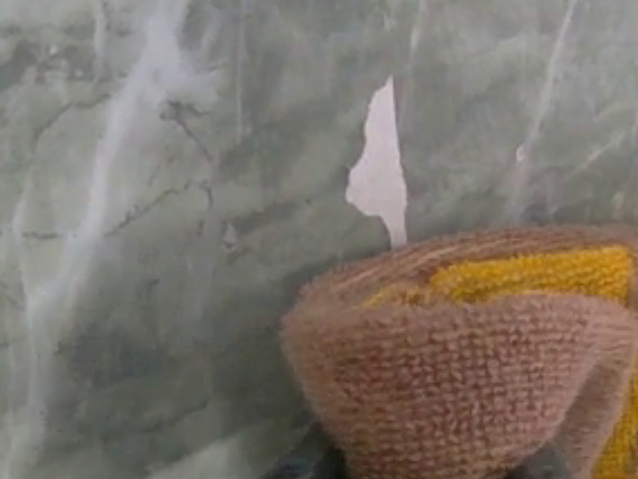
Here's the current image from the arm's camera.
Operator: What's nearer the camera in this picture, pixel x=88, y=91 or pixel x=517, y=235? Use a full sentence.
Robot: Looking at pixel x=88, y=91 and pixel x=517, y=235, the camera sits closer to pixel x=88, y=91.
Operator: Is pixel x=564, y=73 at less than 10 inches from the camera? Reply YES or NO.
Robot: YES
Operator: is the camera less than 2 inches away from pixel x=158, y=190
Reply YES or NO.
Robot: NO
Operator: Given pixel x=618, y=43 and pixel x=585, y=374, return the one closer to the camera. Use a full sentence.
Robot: Of pixel x=585, y=374 and pixel x=618, y=43, the one nearer the lens is pixel x=585, y=374.
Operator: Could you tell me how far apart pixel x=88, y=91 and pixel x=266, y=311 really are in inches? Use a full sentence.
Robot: A string stretched from pixel x=88, y=91 to pixel x=266, y=311 would measure 1.6 inches.
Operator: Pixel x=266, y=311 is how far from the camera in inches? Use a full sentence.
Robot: Pixel x=266, y=311 appears at a camera distance of 6.0 inches.
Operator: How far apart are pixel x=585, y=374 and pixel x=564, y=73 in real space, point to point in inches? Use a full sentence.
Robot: The real-world distance between pixel x=585, y=374 and pixel x=564, y=73 is approximately 2.2 inches.
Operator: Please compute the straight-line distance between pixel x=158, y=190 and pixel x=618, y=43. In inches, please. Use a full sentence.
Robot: Measured in 3D, the distance from pixel x=158, y=190 to pixel x=618, y=43 is 3.4 inches.
